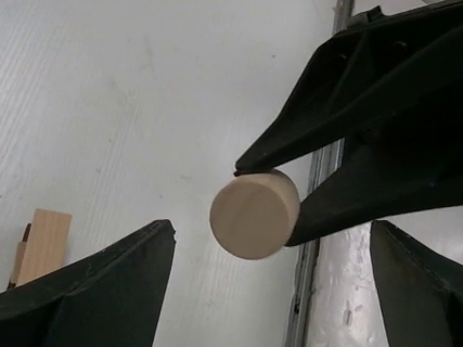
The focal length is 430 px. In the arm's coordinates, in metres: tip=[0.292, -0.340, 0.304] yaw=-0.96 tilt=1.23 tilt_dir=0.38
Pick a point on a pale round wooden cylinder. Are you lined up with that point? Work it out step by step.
Pale round wooden cylinder: at (254, 211)
Going straight down, the gripper lands at: (267, 229)
Offset right in the image ≈ -0.005 m
Offset up in the image ≈ 0.006 m
Image right, in the arm's axes = (cos(yaw), sin(yaw)) = (cos(-0.96), sin(-0.96)) = (0.574, -0.819)
Image up, in the arm's axes = (-sin(yaw), cos(yaw)) = (0.819, 0.574)
Move = offset right · image right + offset up · image up = -0.005 · (0.574, -0.819) + 0.006 · (0.819, 0.574) = (0.002, 0.008) m
Target = tip + move = (0.292, -0.340) + (0.002, 0.008) = (0.294, -0.332) m
Distance to move = √(0.002² + 0.008²) = 0.008 m
Lined up (within 0.02 m)? 0.008 < 0.02, so yes
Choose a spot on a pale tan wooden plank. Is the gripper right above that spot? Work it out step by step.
Pale tan wooden plank: at (44, 253)
Going straight down, the gripper lands at: (267, 229)
Offset right in the image ≈ -0.056 m
Offset up in the image ≈ 0.007 m (measured parallel to the ground, though from here the point appears below the landing spot)
Image right, in the arm's axes = (cos(yaw), sin(yaw)) = (cos(-0.96), sin(-0.96)) = (0.574, -0.819)
Image up, in the arm's axes = (-sin(yaw), cos(yaw)) = (0.819, 0.574)
Move = offset right · image right + offset up · image up = -0.056 · (0.574, -0.819) + 0.007 · (0.819, 0.574) = (-0.026, 0.050) m
Target = tip + move = (0.292, -0.340) + (-0.026, 0.050) = (0.266, -0.290) m
Distance to move = √((-0.026)² + 0.050²) = 0.056 m
Lined up (within 0.02 m)? 0.056 ≥ 0.02, so no
